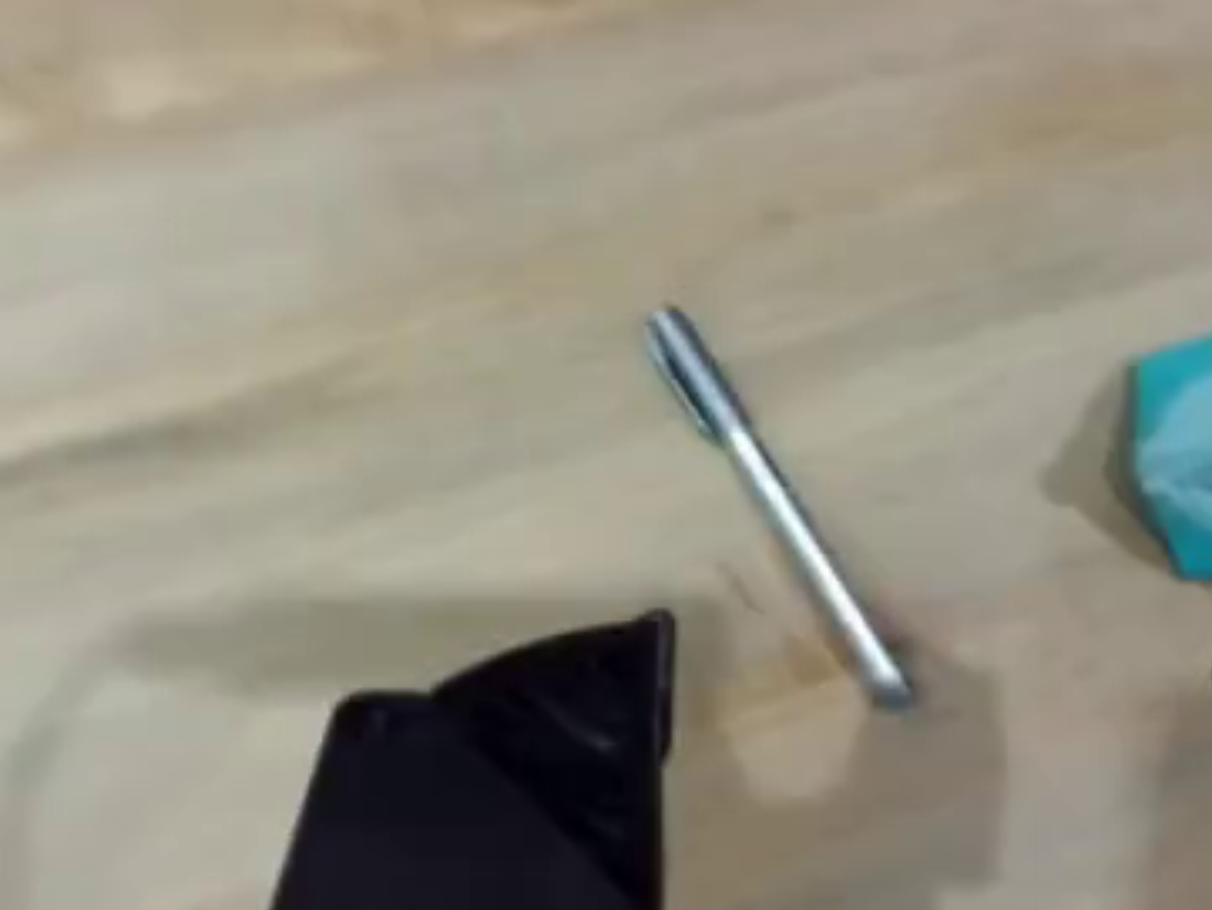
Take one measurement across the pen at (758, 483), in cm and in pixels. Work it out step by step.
True size: about 14.2 cm
Opposite edges: (655, 313), (893, 706)
Size in the image = sqrt((893 - 655)^2 + (706 - 313)^2) = 459 px
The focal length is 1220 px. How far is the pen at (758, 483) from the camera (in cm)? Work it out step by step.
Distance = focal length * true size / size in the image = 1220 * 14.2 / 459 = 37.7 cm
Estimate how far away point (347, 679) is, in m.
0.35
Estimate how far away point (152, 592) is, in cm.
34.7
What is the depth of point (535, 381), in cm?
37.5
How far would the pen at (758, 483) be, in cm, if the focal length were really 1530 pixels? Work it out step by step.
Distance = focal length * true size / size in the image = 1530 * 14.2 / 459 = 47.3 cm
